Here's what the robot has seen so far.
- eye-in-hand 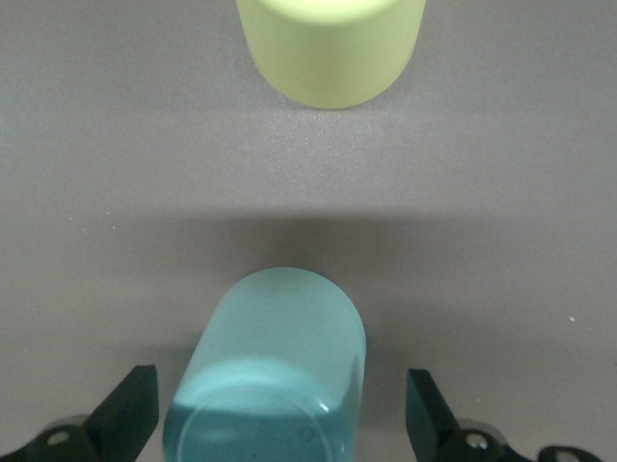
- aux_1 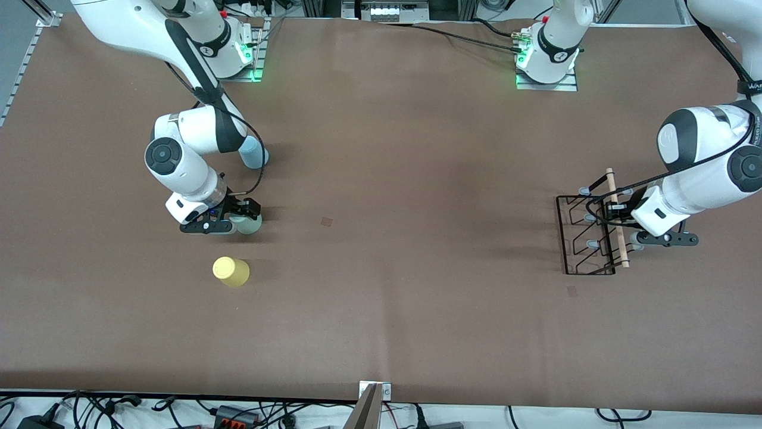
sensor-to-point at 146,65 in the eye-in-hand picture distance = 0.19m
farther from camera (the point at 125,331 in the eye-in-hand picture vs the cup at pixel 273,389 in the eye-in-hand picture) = the point at 125,331 in the eye-in-hand picture
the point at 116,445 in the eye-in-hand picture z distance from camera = 0.12m
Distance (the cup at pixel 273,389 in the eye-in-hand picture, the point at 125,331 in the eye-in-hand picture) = 0.12m
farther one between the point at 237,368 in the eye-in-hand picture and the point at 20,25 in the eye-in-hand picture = the point at 20,25 in the eye-in-hand picture
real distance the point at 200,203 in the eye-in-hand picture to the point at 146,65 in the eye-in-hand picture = 0.07m
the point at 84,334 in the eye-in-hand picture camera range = 0.21m
